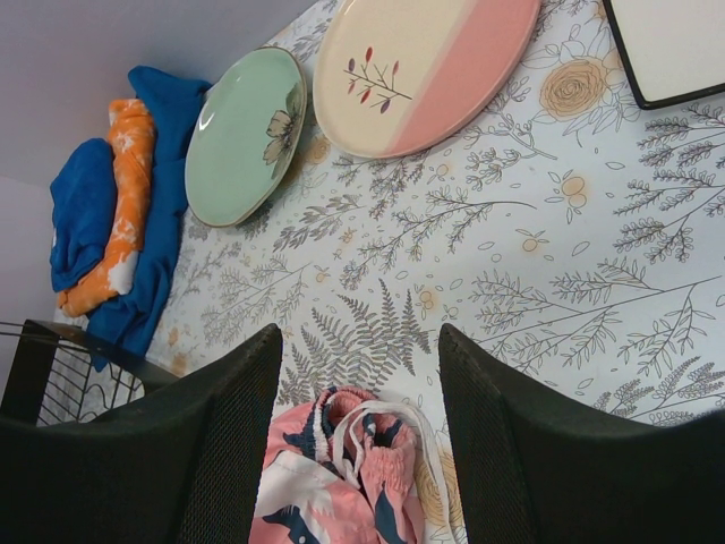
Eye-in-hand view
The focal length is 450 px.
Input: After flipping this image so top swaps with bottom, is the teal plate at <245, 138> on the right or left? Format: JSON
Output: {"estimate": "left"}
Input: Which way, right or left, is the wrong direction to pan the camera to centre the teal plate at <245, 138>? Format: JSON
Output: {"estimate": "right"}
